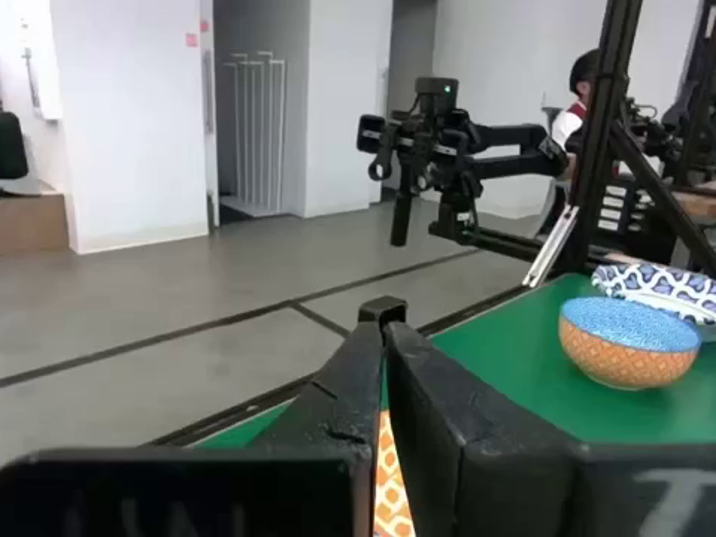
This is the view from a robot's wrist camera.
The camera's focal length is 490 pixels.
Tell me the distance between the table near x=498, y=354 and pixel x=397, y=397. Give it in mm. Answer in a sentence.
The 3D distance between the table near x=498, y=354 and pixel x=397, y=397 comes to 450 millimeters.
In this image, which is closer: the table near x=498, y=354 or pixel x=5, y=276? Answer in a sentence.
Comparing how far the table near x=498, y=354 and pixel x=5, y=276 are from the camera, the nearer is the table near x=498, y=354.
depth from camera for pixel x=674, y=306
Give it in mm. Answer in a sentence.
The z-distance from the camera to pixel x=674, y=306 is 642 millimeters.
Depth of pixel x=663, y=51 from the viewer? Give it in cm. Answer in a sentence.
Pixel x=663, y=51 appears at a camera distance of 329.4 centimeters.
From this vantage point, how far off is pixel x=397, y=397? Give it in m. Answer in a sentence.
Relative to the camera, pixel x=397, y=397 sits at a depth of 0.092 meters.
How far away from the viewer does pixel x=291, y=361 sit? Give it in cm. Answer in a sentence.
Seen from the camera, pixel x=291, y=361 lies at a depth of 213.4 centimeters.
